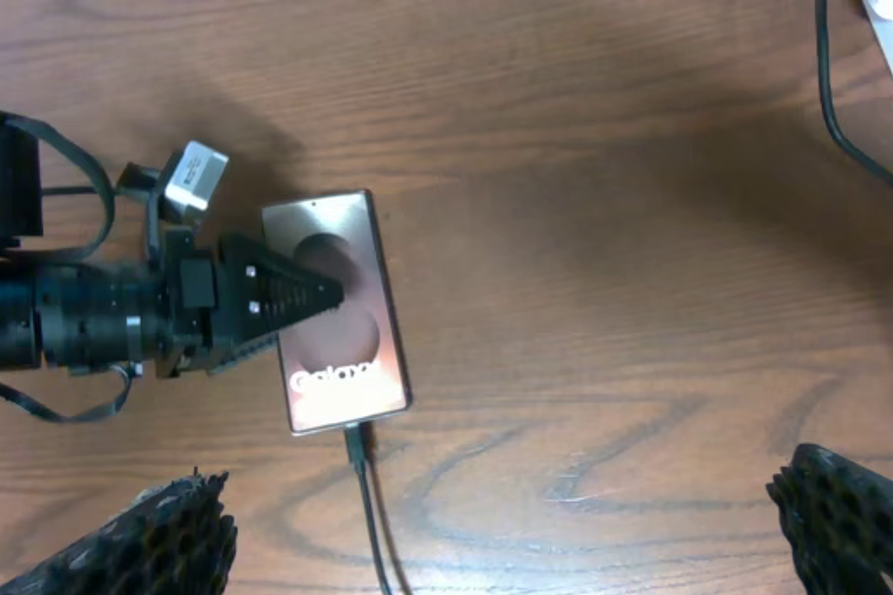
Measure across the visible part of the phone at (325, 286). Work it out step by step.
Physical size ≈ 16.7 cm
Opposite edges: (308, 200), (352, 421)
Size in pixels = √((352 − 308)² + (421 − 200)²) = 225 px
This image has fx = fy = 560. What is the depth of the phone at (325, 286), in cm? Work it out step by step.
Distance from the camera = focal length × physical size / size in pixels = 560 × 16.7 / 225 = 41.6 cm
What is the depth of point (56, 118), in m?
0.48
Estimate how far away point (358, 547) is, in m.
0.36
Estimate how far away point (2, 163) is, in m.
0.26
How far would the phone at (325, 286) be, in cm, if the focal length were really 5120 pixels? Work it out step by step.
Distance from the camera = focal length × physical size / size in pixels = 5120 × 16.7 / 225 = 380.0 cm
